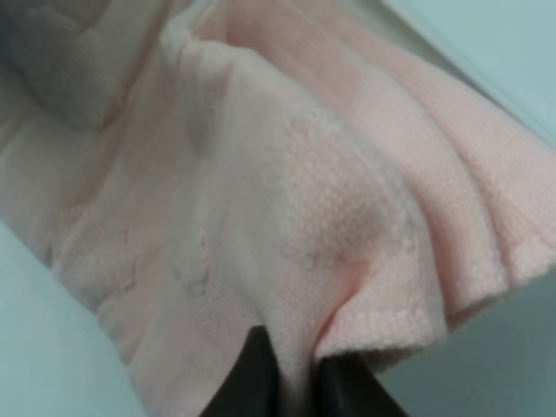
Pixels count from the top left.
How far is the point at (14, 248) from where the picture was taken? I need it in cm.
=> About 19.8 cm.
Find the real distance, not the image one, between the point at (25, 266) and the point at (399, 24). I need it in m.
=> About 0.156 m.
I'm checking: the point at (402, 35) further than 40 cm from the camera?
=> No.
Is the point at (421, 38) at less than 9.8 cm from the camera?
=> No.
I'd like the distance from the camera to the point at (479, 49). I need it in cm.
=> About 16.4 cm.
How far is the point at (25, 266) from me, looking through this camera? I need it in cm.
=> About 19.8 cm.
